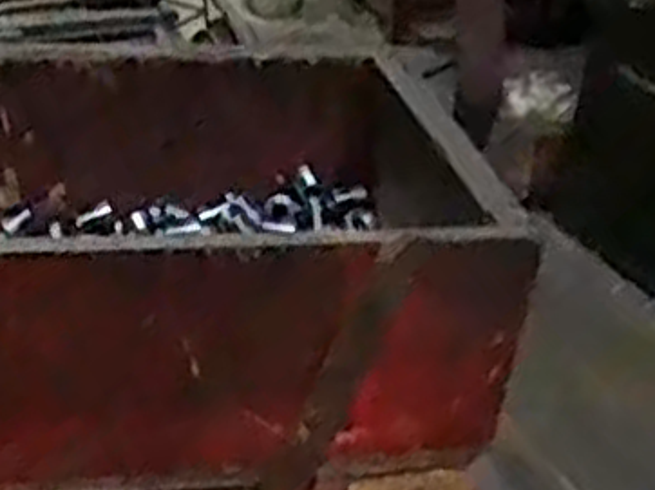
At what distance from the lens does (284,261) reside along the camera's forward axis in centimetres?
60.3

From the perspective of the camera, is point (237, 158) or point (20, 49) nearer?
point (20, 49)

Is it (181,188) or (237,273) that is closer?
(237,273)

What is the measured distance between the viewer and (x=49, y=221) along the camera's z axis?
80.9 cm

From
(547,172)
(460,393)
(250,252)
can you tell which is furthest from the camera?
(547,172)

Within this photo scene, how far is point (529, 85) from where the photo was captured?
9.212ft

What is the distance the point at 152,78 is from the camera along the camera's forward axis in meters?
0.772

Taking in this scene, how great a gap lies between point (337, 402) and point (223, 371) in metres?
0.069

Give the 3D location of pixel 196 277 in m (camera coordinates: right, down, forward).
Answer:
(-0.063, 0.016, 0.598)

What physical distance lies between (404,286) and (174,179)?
0.241 meters

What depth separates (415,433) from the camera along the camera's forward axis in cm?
69.6

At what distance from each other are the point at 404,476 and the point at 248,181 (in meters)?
0.238

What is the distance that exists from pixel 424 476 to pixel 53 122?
31.4 centimetres

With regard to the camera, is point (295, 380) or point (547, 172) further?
point (547, 172)

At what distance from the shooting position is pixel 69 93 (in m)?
0.769

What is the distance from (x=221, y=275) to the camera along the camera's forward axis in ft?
1.970

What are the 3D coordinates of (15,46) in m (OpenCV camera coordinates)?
(-0.191, -0.122, 0.752)

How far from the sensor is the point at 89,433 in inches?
25.01

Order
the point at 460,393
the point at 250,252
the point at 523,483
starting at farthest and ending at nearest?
the point at 523,483 > the point at 460,393 > the point at 250,252

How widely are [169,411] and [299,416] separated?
0.070m

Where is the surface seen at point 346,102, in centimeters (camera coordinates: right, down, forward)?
(1.2, -9.3, 82.0)

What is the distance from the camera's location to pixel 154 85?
2.543 ft

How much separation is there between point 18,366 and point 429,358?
215mm
